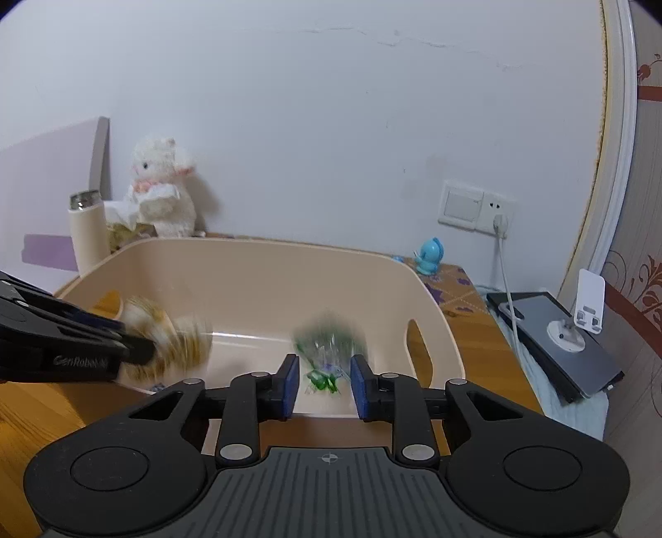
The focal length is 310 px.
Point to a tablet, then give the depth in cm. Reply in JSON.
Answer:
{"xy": [554, 363], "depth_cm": 42.8}

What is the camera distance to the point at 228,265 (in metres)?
0.308

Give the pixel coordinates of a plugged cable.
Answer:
(503,265)

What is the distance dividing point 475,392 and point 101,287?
11.72 inches

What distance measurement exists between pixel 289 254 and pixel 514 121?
546 mm

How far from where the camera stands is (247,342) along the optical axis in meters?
0.337

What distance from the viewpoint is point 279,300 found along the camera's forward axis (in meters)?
0.326

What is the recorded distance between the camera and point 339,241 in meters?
0.641

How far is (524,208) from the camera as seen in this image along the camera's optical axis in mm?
569

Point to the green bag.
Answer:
(327,352)

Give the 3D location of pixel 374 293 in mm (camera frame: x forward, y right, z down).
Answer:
(316, 44, 3)

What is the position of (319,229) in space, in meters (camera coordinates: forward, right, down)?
(0.630, -0.026, -0.127)

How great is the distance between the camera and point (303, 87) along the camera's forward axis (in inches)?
19.30

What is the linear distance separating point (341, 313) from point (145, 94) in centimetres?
64.0

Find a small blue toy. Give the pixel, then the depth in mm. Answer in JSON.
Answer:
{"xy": [430, 254], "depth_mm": 549}

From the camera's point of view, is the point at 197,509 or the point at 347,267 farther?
the point at 347,267

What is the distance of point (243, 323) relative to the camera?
0.338m

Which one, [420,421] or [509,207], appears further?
[509,207]

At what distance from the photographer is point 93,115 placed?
1.631ft

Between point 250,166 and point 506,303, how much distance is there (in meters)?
0.594

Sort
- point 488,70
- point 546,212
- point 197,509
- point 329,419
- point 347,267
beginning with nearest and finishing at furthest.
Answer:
point 197,509 → point 329,419 → point 347,267 → point 488,70 → point 546,212

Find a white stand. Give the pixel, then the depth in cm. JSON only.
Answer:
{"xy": [588, 306], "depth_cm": 41.5}
